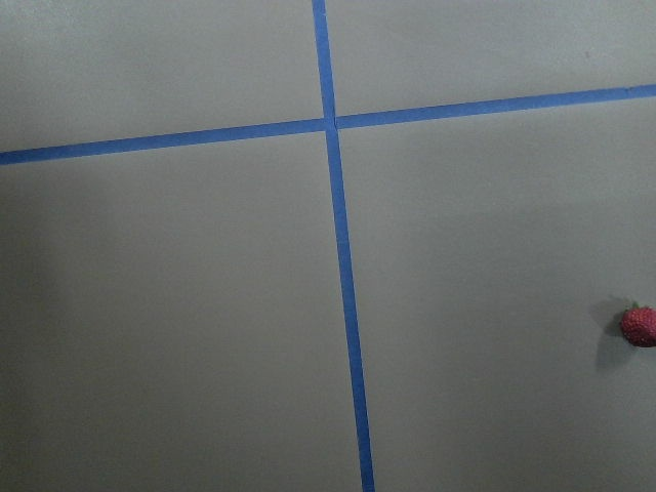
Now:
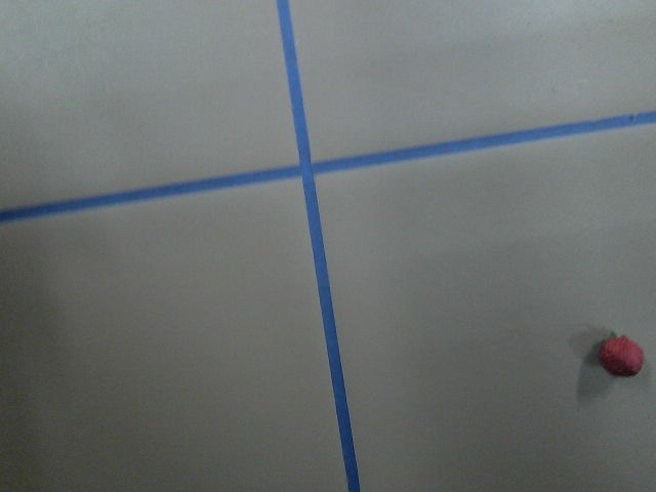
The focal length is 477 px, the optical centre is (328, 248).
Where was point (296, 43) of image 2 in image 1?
out of view
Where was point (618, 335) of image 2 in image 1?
[641, 306]
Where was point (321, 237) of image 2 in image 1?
[342, 193]
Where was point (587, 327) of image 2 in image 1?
[609, 297]
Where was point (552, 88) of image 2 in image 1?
[586, 51]
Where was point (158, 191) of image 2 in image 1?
[174, 138]
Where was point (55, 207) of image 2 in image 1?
[65, 150]
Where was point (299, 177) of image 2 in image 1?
[322, 131]
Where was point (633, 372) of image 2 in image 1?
[655, 342]
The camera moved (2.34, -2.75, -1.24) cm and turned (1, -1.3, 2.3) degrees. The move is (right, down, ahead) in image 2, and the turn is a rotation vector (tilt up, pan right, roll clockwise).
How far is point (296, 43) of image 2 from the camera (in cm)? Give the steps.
Same point in image 1: out of view, so can't triangulate
Estimated depth ≈ 38.1 cm
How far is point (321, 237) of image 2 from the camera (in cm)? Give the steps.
Same point in image 1: (342, 193)
Lens distortion: small
Corrected for the turn = (342, 193) rotated by (-1, 1.3, -2.3) degrees = (351, 201)
Shift in y = 201 − 237 = -36 px
Pixels from centre = 201 − 248 = -47 px
Depth = (focal length × move down − pixels from centre × move ahead) ÷ shift = (477 × (-2.75) − (-47) × (-1.24)) ÷ (-36) = (-1311.75 − 58.28) ÷ (-36) = -1370.03 ÷ (-36) = 38.1 cm
